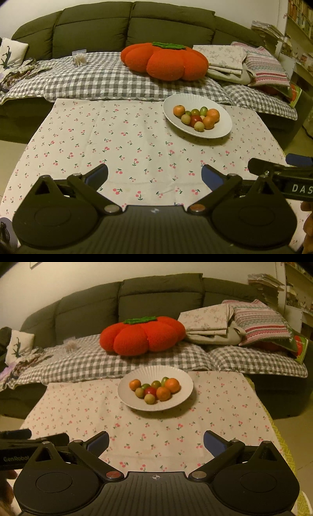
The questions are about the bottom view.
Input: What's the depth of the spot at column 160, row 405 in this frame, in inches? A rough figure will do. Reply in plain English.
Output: From the viewpoint of this photo, the spot at column 160, row 405 is 14 inches away.
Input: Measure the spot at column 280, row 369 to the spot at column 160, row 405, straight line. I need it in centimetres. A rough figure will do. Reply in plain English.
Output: The distance of the spot at column 280, row 369 from the spot at column 160, row 405 is about 56 centimetres.
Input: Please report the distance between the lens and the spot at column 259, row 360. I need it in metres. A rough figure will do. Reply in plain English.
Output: Looking through the camera, the spot at column 259, row 360 is about 0.48 metres away.
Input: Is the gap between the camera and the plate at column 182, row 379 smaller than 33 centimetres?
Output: Nope
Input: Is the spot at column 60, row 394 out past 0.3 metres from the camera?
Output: Yep
